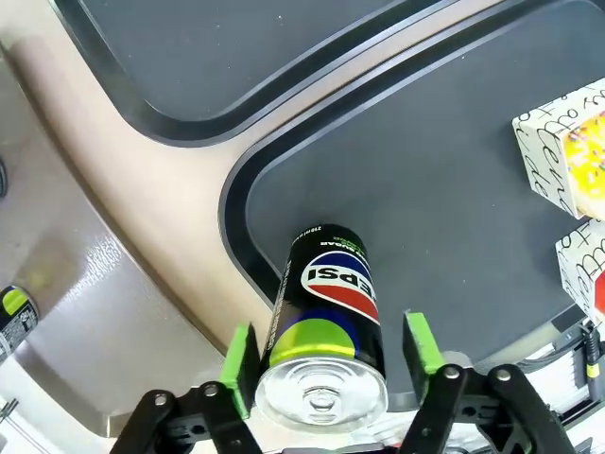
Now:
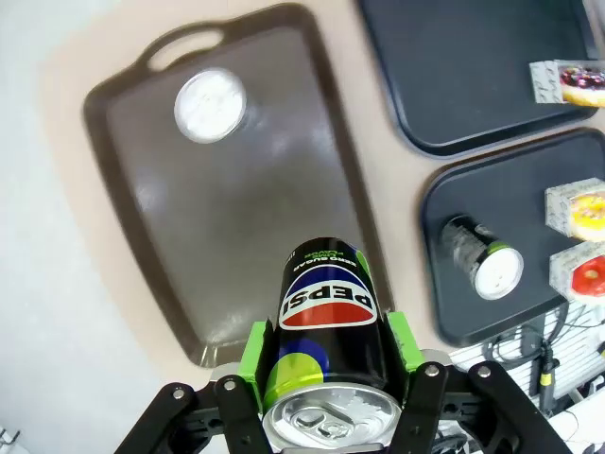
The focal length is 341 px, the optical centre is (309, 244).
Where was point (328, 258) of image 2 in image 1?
moved
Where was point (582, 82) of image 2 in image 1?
out of view
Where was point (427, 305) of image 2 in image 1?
hidden
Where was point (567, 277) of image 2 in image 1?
[587, 288]
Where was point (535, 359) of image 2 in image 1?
[576, 349]
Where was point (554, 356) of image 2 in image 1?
[602, 337]
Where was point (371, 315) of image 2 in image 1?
moved
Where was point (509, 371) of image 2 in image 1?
[542, 369]
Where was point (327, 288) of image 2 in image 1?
moved
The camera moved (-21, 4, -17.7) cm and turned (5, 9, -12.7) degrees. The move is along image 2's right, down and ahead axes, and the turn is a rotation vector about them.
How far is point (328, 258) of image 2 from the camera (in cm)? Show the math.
Same point in image 1: it moved, so can't triangulate
Depth by eye ≈ 15.9 cm
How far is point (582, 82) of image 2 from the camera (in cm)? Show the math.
Same point in image 1: out of view, so can't triangulate
Depth by eye ≈ 25.5 cm
